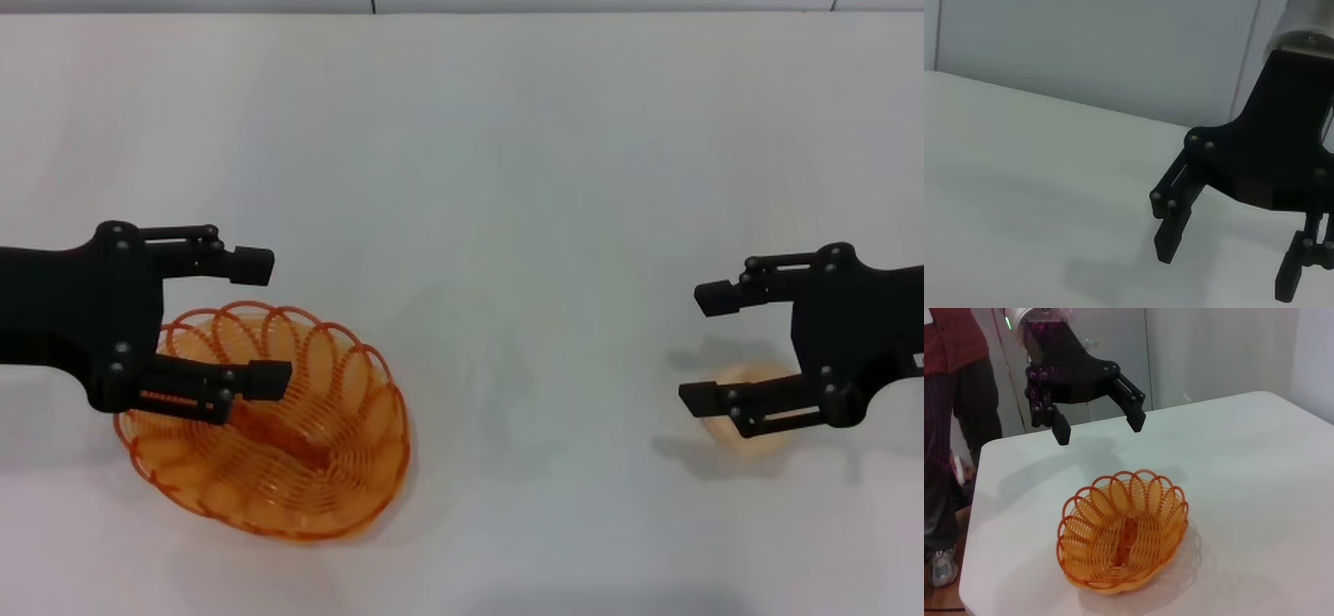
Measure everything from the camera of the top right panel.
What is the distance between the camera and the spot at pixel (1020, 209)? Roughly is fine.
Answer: roughly 67 cm
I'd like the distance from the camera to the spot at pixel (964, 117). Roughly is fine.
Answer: roughly 85 cm
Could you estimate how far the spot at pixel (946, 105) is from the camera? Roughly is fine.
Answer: roughly 87 cm
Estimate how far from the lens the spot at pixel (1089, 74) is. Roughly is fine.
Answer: roughly 98 cm
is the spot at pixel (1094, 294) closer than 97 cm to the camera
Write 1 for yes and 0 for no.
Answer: 1
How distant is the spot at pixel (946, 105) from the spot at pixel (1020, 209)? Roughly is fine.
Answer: roughly 26 cm
